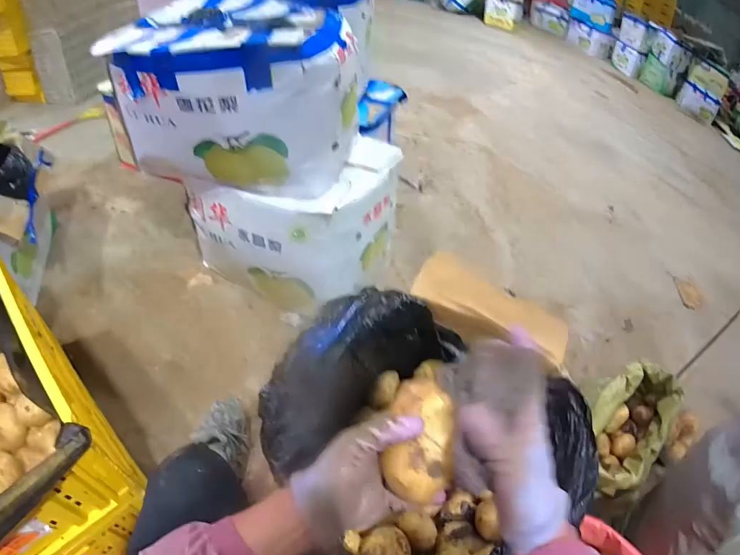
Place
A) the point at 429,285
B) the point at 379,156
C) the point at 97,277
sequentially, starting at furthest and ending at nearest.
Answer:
the point at 97,277 → the point at 379,156 → the point at 429,285

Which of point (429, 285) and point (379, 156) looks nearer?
point (429, 285)

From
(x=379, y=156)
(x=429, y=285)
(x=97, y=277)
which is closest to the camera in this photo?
(x=429, y=285)

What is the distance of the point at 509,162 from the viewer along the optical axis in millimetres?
1830

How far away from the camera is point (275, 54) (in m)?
0.62

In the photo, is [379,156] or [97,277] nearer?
[379,156]

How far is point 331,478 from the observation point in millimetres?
320

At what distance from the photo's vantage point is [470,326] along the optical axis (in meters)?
0.70

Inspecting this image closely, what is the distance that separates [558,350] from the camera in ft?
2.25

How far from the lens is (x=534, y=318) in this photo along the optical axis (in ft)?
2.40

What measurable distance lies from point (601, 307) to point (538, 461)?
3.905 ft

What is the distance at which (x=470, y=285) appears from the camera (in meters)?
0.76

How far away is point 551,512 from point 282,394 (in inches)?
15.68

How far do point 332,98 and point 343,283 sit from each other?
424mm

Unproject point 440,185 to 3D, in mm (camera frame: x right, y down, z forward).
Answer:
(261, -335, 1571)

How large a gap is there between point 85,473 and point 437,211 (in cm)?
128.3

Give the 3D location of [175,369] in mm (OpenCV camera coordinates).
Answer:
(-465, 215, 973)

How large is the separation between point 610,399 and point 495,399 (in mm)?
584

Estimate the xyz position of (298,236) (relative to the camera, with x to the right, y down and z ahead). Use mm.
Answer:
(-142, -84, 880)

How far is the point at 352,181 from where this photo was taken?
921 mm

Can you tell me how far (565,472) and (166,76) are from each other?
0.88 m

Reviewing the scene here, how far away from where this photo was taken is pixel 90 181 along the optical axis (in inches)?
55.43
